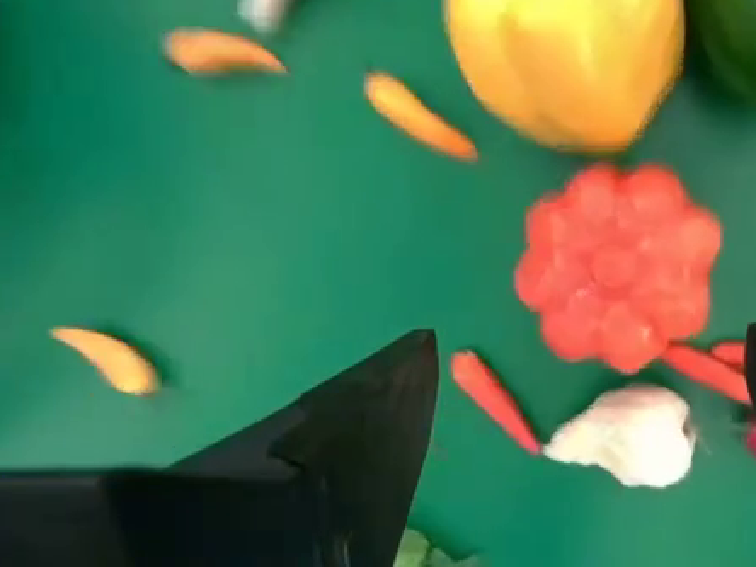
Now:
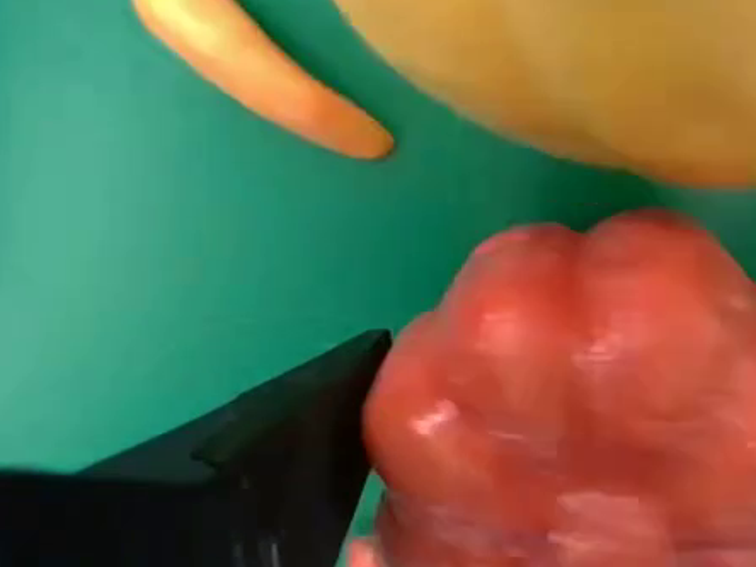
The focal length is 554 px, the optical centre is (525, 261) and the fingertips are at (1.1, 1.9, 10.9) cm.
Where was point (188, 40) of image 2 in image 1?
[388, 108]
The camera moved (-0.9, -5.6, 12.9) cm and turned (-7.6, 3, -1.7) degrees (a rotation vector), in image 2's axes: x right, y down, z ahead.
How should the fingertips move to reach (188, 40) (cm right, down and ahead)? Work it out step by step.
Same point in image 1: (388, 108)
Lens distortion: small
Corrected for the turn = (388, 108) rotated by (7.6, -3, 1.7) degrees = (355, 18)
Shift in x = 355 - 188 = 167 px
Pixels from centre = 355 - 525 = -170 px
Depth = (focal length · move right - pixels from centre · move ahead) / shift = (554 · (-0.9) - (-170) · 12.9) / 167 = (-498.6 - (-2193)) / 167 = 1694.4 / 167 = 10.1 cm
Right of the camera = (x - centre x) · depth / focal length = (188 - 525) · 10.1 / 554 = -6.1 cm
Down from the camera = (y - centre y) · depth / focal length = (40 - 261) · 10.1 / 554 = -4.0 cm
Offset = (right, down, depth) - fingertips = (-6.1, -4.0, 10.1) - (1.1, 1.9, 10.9) = (-7.2, -5.9, -0.8) cm
Between the fingers? no
